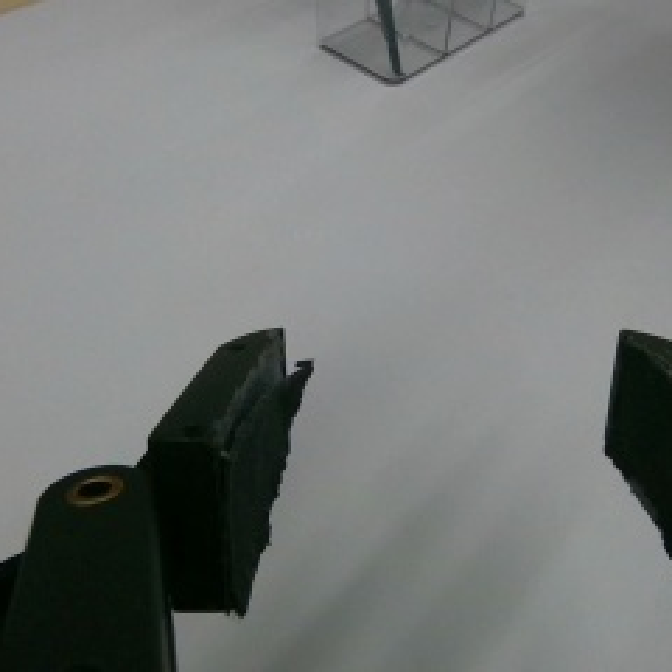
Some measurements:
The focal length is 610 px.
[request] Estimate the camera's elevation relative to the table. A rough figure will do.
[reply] About 18cm
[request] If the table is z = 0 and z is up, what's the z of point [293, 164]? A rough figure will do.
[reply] About 0cm
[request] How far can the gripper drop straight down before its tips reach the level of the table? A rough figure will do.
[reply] About 8cm
